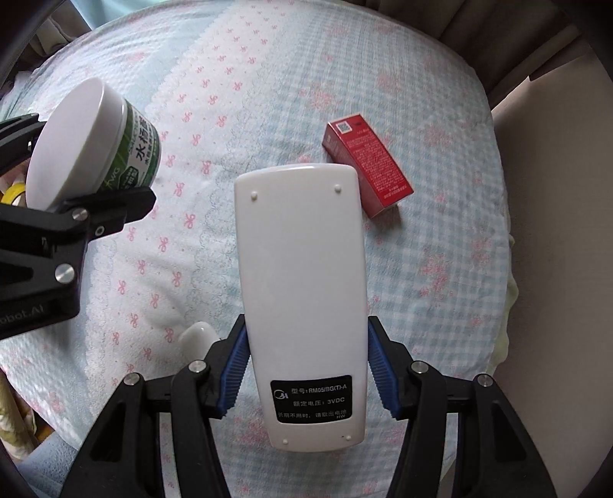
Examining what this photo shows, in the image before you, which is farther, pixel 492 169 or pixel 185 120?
pixel 492 169

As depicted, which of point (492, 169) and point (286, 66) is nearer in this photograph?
point (286, 66)

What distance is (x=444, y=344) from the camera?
0.265 metres

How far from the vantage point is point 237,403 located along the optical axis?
228mm

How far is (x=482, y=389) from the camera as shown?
0.184ft

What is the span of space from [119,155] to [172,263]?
19.8cm

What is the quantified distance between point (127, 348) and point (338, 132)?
1.182 feet

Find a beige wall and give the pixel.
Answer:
(555,229)

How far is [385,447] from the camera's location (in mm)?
241

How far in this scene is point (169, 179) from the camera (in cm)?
24.0

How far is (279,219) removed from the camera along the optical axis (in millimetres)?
99

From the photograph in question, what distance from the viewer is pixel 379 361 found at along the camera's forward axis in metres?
0.088

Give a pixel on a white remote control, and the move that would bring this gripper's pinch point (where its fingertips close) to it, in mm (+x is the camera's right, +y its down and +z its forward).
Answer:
(302, 290), offset (-3, -24, -29)

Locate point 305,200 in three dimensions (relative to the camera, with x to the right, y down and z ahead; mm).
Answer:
(0, -26, 98)

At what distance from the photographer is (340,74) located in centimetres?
27.4

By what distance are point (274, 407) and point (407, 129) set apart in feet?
1.180

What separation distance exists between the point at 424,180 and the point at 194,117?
1.055ft

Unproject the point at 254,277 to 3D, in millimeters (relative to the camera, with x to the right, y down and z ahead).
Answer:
(-22, 7, 100)

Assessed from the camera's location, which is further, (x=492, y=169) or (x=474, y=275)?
(x=492, y=169)
